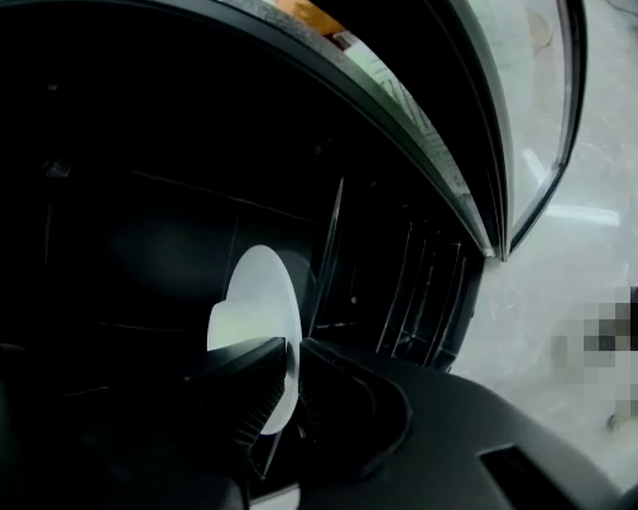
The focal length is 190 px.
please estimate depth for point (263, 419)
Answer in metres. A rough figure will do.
Roughly 0.08 m.
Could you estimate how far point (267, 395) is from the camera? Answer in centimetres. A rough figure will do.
Roughly 8 cm.
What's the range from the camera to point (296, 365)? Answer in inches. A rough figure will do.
Roughly 4 in.
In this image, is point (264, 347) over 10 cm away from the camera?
No.
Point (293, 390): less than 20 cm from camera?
Yes.
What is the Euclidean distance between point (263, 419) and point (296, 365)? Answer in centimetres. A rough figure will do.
Roughly 3 cm.
